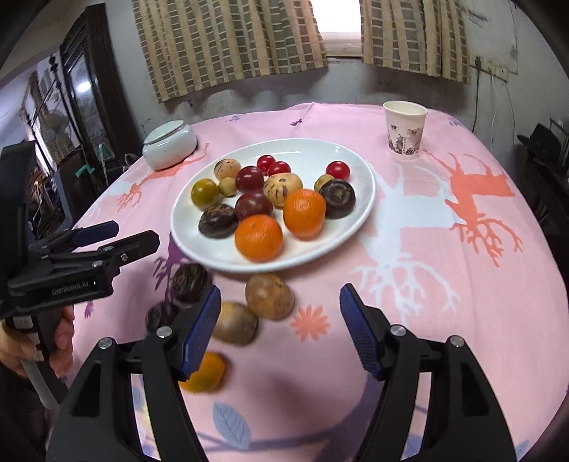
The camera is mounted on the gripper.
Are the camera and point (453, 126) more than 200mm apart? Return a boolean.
True
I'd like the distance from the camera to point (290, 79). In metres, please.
0.822m.
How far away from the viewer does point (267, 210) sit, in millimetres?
225mm.
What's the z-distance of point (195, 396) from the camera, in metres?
0.135m.
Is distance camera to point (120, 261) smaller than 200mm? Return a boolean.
True
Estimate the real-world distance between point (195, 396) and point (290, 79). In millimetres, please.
1089mm.
